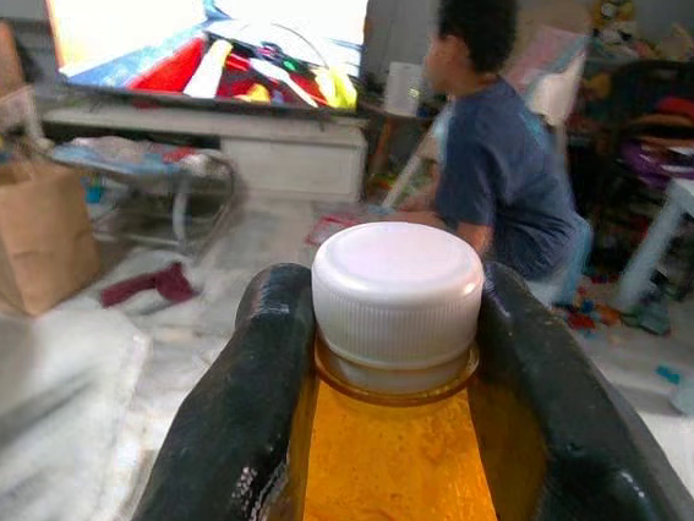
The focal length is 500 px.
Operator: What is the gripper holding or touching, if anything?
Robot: An amber bottle with a white cap
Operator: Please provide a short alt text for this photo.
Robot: A gripper holds a capped amber bottle in a cluttered room where a child sits near a television.
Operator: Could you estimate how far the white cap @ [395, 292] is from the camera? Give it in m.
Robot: It's 0.071 meters away.
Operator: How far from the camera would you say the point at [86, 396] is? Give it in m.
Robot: The camera is 1.109 meters from the point at [86, 396].
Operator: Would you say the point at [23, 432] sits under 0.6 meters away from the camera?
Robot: Nope.
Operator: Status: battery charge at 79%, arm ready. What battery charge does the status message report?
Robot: 79%
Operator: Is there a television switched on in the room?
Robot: Yes, it is on
